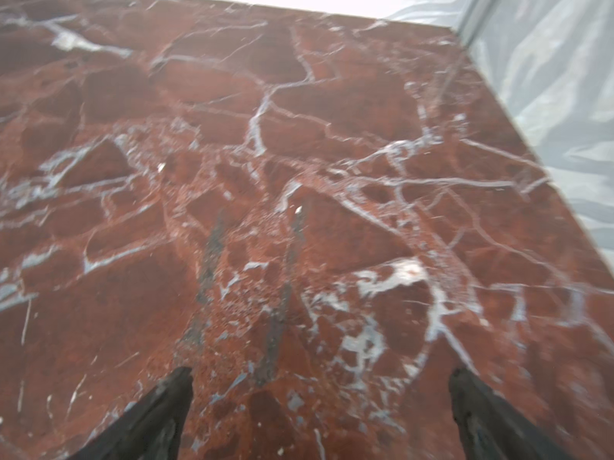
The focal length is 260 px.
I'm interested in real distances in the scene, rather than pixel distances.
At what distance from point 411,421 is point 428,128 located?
0.761 ft

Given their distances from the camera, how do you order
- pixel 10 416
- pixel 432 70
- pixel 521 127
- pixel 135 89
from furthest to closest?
pixel 521 127 > pixel 432 70 > pixel 135 89 > pixel 10 416

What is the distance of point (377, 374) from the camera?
0.145 meters

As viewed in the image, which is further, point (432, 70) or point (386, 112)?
point (432, 70)

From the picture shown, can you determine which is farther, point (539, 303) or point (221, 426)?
point (539, 303)

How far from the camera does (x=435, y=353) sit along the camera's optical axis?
6.03 inches

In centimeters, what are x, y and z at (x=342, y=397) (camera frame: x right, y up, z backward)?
(1.9, -8.4, -13.8)

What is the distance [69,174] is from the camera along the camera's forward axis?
0.182 metres

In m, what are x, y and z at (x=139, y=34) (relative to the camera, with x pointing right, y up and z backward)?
(-0.162, 0.179, -0.262)

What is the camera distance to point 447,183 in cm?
22.0

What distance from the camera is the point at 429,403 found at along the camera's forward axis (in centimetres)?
14.1

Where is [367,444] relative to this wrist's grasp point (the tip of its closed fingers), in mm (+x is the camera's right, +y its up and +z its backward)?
(28, -51, -35)

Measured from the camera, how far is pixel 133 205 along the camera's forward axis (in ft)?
0.578

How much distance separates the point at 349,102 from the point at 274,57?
0.092 meters

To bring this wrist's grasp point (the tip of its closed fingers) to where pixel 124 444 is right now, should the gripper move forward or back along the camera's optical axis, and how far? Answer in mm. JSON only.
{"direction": "back", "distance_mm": 29}

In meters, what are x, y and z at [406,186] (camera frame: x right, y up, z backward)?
(0.083, 0.033, -0.213)

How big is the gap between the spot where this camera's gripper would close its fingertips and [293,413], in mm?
53

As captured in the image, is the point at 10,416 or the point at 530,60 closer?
the point at 10,416

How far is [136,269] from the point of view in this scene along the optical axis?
0.157 m

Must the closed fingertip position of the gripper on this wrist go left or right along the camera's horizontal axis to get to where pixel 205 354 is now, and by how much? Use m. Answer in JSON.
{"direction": "left", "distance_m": 0.056}

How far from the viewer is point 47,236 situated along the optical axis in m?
0.160

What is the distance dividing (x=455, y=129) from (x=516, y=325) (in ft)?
0.588

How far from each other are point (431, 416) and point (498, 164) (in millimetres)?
219

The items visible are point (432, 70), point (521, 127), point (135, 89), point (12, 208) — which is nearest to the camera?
point (12, 208)

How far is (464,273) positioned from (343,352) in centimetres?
10.5

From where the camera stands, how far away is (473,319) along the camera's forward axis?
0.166m

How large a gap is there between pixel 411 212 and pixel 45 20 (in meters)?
0.372
